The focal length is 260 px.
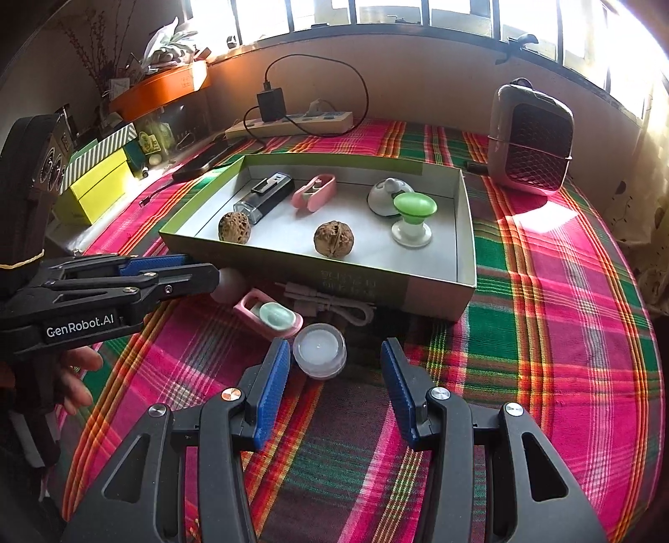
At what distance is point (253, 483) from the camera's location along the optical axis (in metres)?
0.10

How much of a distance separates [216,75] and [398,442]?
760mm

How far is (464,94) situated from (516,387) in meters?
0.50

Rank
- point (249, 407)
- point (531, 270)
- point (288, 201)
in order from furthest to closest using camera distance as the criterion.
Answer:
point (288, 201)
point (531, 270)
point (249, 407)

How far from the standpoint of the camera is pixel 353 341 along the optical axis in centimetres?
14.7

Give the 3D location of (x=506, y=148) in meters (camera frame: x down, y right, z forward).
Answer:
(-0.146, 0.192, 0.208)

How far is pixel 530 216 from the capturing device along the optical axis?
0.21 meters

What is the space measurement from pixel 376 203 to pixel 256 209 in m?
0.11

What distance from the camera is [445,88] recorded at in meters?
0.35

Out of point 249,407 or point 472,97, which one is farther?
point 472,97

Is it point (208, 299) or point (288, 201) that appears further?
point (288, 201)

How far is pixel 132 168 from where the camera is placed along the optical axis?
46.0 centimetres

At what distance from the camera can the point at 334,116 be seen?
1.296 ft

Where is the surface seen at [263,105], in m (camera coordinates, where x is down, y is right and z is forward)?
(-0.336, -0.134, 0.400)

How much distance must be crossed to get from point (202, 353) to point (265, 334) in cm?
5.0

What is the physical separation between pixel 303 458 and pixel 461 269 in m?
0.15

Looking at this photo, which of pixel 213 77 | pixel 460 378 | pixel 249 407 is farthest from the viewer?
pixel 213 77

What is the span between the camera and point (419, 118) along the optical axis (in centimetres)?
42.3

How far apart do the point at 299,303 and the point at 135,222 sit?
30.6 centimetres

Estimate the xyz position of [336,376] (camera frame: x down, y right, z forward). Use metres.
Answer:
(0.052, 0.002, 0.134)

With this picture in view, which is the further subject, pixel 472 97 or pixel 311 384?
pixel 472 97

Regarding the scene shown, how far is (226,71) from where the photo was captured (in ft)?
1.42

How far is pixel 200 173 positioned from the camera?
1.094ft
